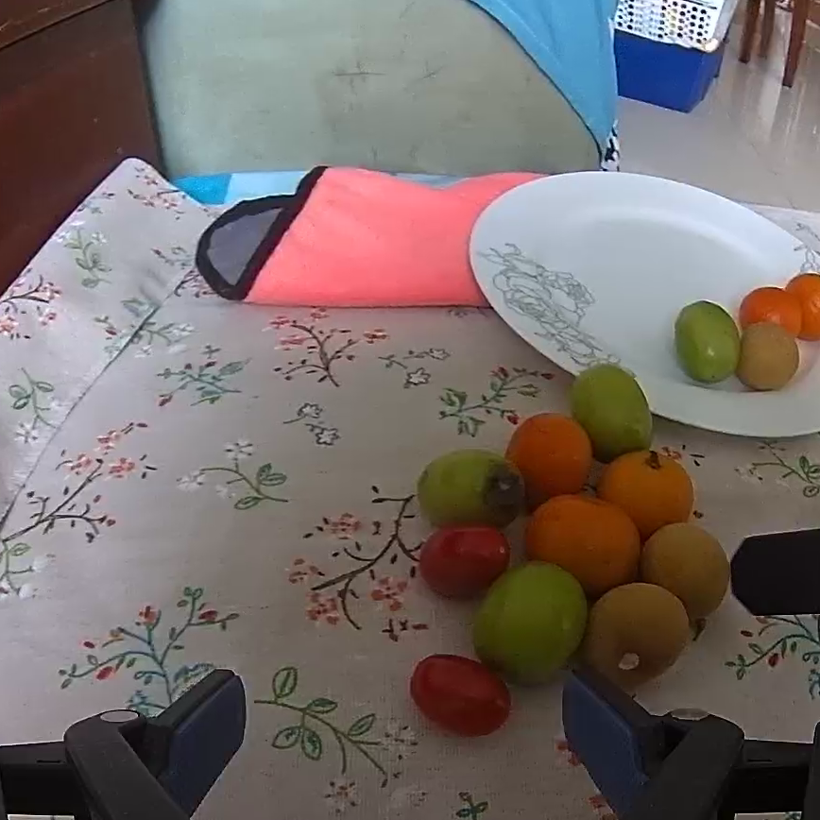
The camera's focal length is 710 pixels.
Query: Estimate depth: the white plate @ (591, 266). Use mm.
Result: Maybe 319 millimeters.
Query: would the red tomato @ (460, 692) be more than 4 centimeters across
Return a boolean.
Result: False
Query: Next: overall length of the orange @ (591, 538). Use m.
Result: 0.036 meters, roughly.
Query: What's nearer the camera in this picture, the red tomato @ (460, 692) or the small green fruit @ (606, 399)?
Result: The red tomato is in front.
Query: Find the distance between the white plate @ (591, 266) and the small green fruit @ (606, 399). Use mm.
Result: roughly 124 millimeters
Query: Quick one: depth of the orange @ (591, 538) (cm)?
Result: 19.7 centimeters.
